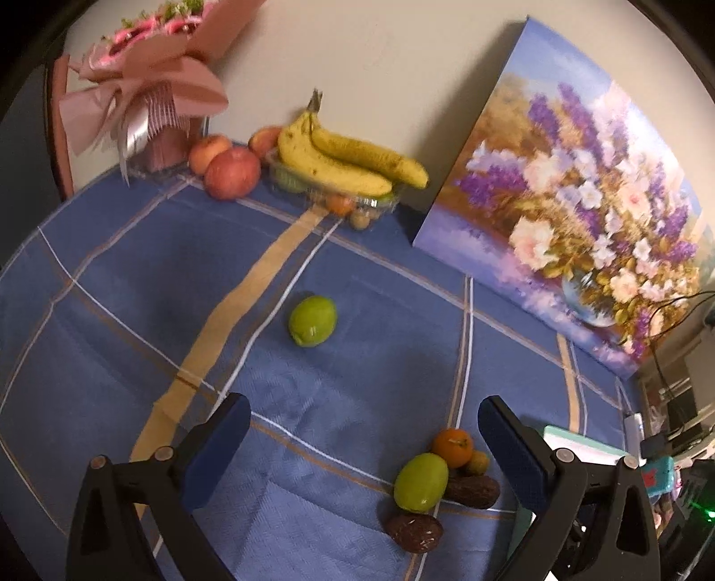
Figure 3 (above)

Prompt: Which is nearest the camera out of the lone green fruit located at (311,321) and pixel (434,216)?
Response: The lone green fruit located at (311,321).

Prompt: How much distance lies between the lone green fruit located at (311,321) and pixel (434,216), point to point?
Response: About 8.8 in.

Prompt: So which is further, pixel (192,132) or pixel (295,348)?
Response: Pixel (192,132).

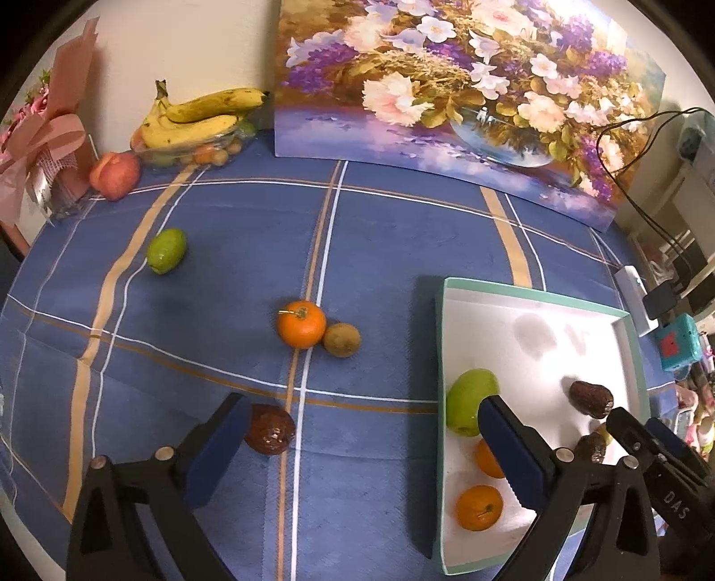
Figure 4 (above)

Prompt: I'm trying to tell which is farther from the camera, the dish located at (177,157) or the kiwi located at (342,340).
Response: The dish.

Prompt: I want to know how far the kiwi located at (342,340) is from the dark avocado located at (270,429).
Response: About 3.1 in.

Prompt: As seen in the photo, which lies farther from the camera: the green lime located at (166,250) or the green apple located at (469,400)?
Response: The green lime.

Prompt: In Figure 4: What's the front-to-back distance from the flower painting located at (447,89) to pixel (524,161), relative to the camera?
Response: About 2.2 in.

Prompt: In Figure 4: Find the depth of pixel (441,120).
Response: About 10.7 in.

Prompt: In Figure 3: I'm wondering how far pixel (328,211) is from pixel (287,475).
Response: About 12.3 in.

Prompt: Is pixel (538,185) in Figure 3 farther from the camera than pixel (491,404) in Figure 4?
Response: Yes.

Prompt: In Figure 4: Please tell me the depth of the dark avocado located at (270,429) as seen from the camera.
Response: About 6.1 in.

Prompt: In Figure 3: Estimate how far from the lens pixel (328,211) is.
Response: About 13.8 in.

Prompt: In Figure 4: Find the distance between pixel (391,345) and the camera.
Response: About 8.5 in.

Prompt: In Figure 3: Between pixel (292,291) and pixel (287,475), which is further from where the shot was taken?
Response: Pixel (292,291).

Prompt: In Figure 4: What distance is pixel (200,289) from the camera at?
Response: About 8.6 in.

